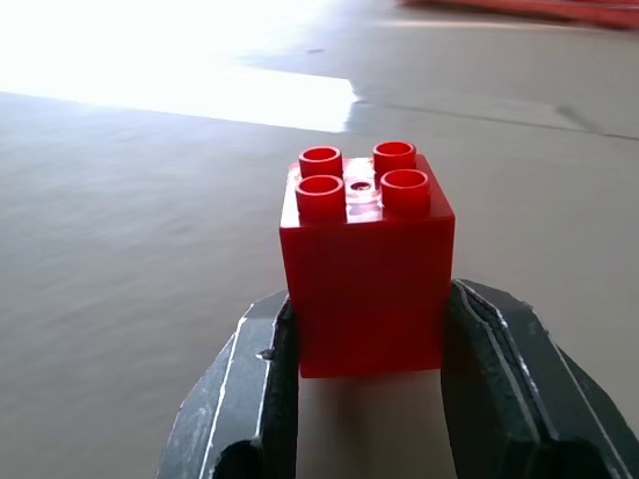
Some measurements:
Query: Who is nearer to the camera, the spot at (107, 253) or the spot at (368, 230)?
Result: spot at (368, 230)
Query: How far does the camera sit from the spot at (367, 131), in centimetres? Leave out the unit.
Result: 20.2
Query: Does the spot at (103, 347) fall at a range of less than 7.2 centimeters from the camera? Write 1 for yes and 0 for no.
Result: 0
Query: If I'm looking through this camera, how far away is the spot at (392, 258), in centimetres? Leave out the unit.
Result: 8.3
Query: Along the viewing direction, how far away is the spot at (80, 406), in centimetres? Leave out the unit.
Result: 10.1
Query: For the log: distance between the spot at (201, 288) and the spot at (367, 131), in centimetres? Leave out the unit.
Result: 10.9
